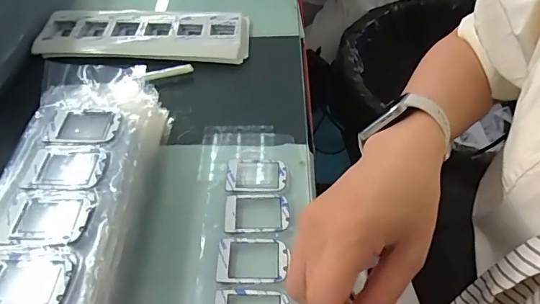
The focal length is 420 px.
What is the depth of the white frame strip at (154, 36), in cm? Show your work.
Endpoints: (40, 33), (249, 39)
Physical span ~ 25.0 cm
Apparent span = sqrt((249 - 40)**2 + (39 - 33)**2) = 209 px
Depth = focal length * physical span / apparent span = 420 * 25.0 / 209 = 50.2 cm
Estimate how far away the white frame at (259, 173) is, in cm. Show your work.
Endpoints: (226, 174), (286, 177)
Physical span ~ 5.2 cm
Apparent span = sqrt((286 - 226)**2 + (177 - 174)**2) = 60 px
Depth = focal length * physical span / apparent span = 420 * 5.2 / 60 = 36.4 cm
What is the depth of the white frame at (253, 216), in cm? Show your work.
Endpoints: (225, 215), (289, 214)
Physical span ~ 5.2 cm
Apparent span = sqrt((289 - 225)**2 + (215 - 214)**2) = 64 px
Depth = focal length * physical span / apparent span = 420 * 5.2 / 64 = 34.1 cm
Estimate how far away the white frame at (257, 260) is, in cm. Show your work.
Endpoints: (217, 260), (289, 260)
Physical span ~ 5.3 cm
Apparent span = 289 - 217 = 72 px
Depth = focal length * physical span / apparent span = 420 * 5.3 / 72 = 30.9 cm
